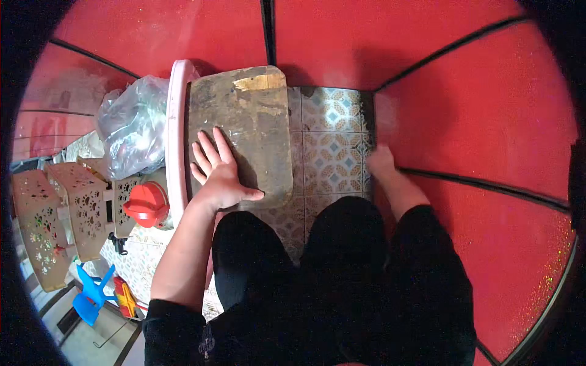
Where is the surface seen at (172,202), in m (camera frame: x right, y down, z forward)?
(-0.243, 0.032, 0.309)

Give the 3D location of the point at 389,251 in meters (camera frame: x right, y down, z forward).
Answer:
(0.331, 0.230, 0.577)

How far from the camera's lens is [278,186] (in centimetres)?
35.4

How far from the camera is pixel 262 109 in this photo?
0.33m

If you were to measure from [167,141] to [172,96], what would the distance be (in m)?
0.09

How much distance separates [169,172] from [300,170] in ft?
1.67

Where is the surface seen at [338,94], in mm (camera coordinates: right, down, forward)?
(172, -376, 688)

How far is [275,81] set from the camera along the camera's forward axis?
0.32 metres

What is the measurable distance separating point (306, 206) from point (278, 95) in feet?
1.66

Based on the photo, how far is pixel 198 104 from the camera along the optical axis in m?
0.32

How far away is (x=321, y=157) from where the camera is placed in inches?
28.90

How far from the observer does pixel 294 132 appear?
0.71 meters

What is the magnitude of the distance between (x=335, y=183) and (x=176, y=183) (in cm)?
59.1

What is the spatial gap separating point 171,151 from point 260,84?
21.6 cm

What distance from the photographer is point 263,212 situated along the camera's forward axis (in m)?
0.76

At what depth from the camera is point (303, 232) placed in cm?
76.8

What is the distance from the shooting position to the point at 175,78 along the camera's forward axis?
0.904 ft

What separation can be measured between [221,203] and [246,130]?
0.484ft
